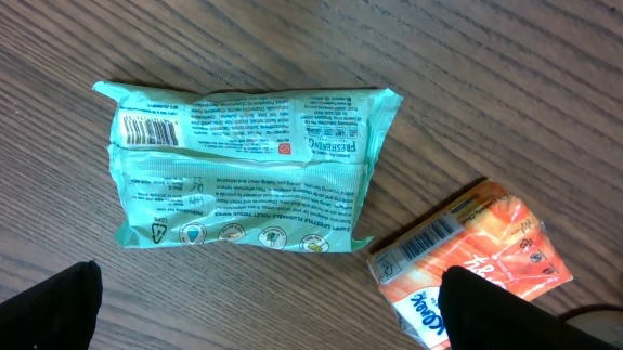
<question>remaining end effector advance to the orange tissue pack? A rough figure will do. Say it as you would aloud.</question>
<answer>five centimetres</answer>
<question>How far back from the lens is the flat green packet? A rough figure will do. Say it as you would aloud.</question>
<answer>fifteen centimetres</answer>
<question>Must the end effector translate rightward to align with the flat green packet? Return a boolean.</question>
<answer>false</answer>
